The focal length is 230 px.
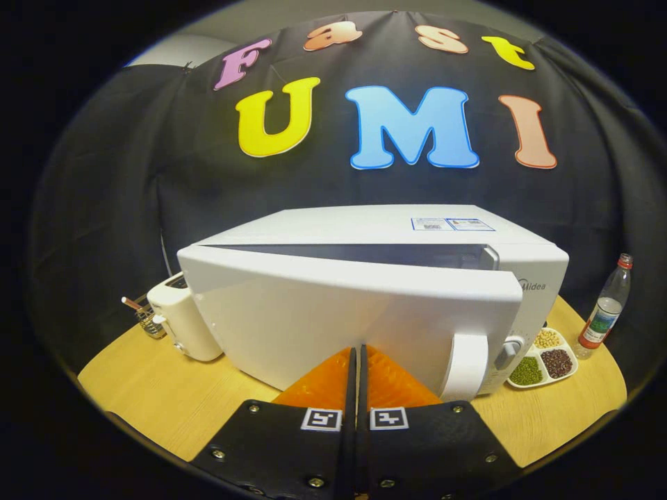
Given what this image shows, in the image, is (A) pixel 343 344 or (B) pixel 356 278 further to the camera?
(A) pixel 343 344

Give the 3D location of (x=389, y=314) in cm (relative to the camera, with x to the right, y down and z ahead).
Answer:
(2.9, 3.9, 11.4)

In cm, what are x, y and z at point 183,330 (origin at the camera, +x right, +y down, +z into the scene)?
(-25.6, 14.6, 29.6)

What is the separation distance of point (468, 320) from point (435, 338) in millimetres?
23

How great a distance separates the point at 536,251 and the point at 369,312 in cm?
12.3

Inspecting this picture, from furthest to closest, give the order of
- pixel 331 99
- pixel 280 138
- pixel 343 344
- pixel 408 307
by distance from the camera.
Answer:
pixel 280 138
pixel 331 99
pixel 343 344
pixel 408 307

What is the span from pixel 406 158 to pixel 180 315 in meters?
0.62

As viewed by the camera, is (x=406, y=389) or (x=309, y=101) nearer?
(x=406, y=389)

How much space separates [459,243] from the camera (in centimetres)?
14.1

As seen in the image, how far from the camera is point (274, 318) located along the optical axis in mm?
161

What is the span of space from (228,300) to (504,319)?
8.18 inches

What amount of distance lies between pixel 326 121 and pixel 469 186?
1.457 feet

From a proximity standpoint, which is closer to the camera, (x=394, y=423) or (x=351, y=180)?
(x=394, y=423)

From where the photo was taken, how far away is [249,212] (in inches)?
27.41

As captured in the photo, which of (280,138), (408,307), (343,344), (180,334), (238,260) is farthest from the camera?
(280,138)

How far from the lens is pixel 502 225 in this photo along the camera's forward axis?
18.2 cm

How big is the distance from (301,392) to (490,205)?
612 mm

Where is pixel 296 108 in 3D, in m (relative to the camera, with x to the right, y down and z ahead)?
(-0.130, -0.494, 0.563)

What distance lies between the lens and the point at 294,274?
0.13 metres

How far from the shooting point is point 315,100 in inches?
21.22

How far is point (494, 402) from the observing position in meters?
0.17

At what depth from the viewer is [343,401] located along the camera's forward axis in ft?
0.25

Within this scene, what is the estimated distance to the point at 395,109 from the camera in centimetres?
48.4
